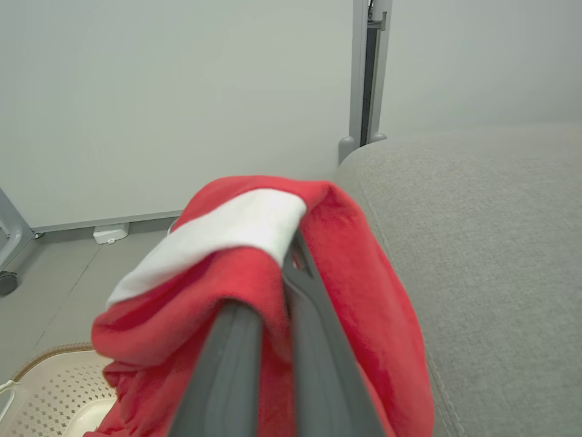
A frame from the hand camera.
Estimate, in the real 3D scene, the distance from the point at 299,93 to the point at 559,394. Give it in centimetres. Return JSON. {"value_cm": 64.0}
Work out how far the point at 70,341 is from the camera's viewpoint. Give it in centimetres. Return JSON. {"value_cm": 60.5}
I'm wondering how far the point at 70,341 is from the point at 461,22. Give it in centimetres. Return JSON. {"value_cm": 106.3}
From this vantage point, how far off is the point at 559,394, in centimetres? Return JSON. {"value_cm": 16.4}
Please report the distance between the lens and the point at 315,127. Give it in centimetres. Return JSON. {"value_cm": 71.2}
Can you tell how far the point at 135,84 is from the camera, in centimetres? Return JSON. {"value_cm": 61.6}
